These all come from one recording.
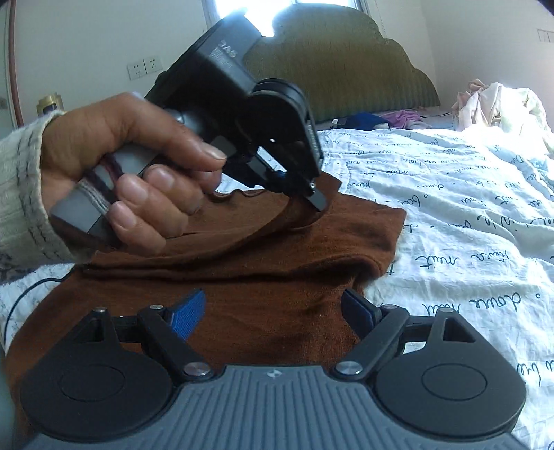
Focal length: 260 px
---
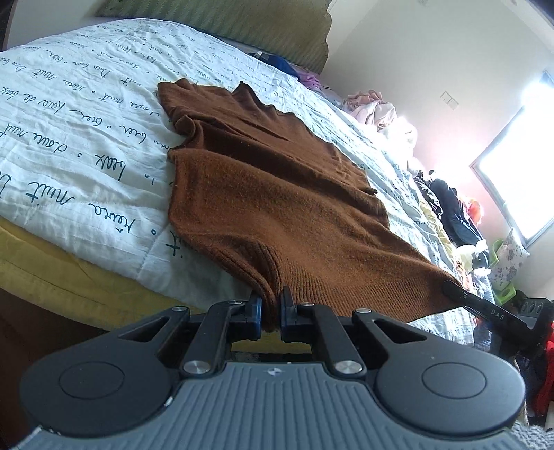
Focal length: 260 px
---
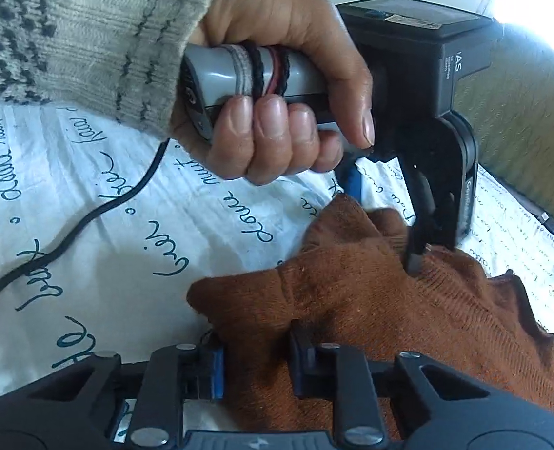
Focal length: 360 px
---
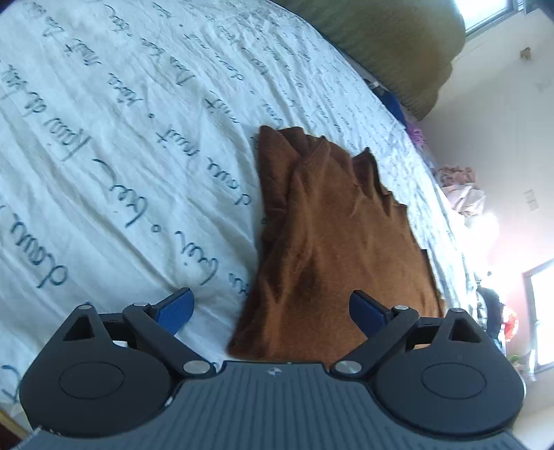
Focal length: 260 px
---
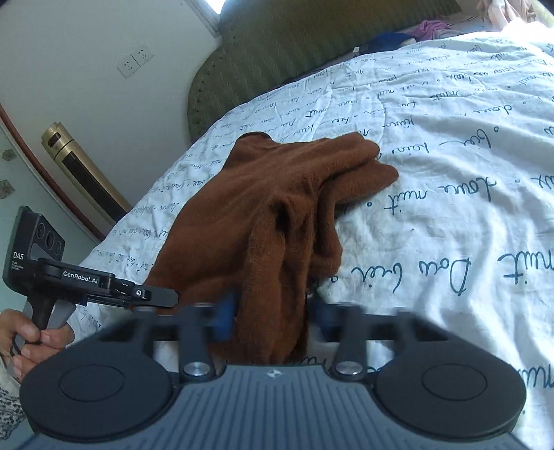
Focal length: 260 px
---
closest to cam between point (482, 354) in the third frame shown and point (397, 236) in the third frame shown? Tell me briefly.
point (482, 354) in the third frame shown
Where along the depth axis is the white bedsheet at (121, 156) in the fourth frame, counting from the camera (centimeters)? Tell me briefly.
Depth: 14.1 centimetres.
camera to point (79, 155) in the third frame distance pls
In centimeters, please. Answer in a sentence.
That's 20.0 centimetres.
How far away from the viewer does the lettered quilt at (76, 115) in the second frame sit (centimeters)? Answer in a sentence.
It's about 20.3 centimetres away.
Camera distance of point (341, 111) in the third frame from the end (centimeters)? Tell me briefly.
Looks like 14.8 centimetres.
